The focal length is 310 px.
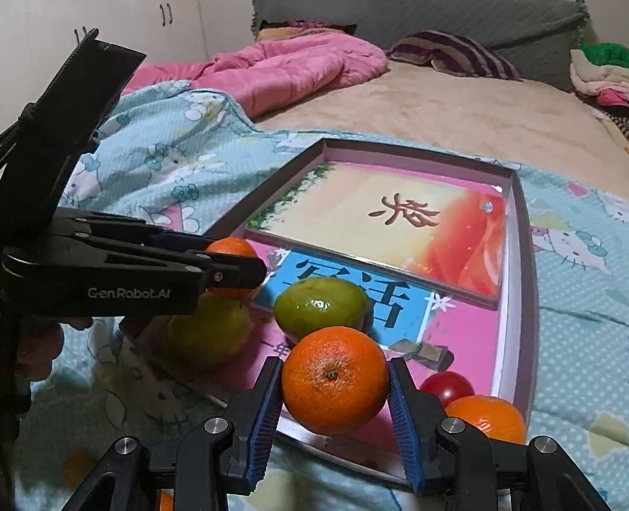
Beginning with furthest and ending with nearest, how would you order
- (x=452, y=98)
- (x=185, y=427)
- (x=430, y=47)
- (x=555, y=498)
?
(x=430, y=47), (x=452, y=98), (x=185, y=427), (x=555, y=498)

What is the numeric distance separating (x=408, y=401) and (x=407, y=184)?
9.58 inches

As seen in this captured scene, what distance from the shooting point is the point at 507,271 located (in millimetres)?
191

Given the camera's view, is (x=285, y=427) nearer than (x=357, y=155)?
Yes

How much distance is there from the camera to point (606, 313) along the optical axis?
14.9cm

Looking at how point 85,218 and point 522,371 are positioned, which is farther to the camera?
point 85,218

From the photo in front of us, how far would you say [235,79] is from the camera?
21.50 inches

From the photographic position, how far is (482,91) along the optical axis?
0.755m

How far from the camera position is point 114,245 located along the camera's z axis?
0.382ft

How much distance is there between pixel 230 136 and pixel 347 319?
43.2 centimetres

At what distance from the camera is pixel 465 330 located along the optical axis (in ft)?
0.557

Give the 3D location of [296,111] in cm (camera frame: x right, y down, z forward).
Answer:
(-4.0, -29.7, 60.0)

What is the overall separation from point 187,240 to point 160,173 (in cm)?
26.7

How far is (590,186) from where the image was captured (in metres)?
0.277

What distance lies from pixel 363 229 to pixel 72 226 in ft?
0.655

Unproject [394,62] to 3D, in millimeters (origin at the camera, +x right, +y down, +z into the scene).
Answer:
(369, -959, 1291)

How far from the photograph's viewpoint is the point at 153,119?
426 millimetres

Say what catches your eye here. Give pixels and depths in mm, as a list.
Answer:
- red tomato [447, 387]: 121 mm
- pink quilt [283, 70]: 670 mm
- small orange [489, 417]: 85 mm
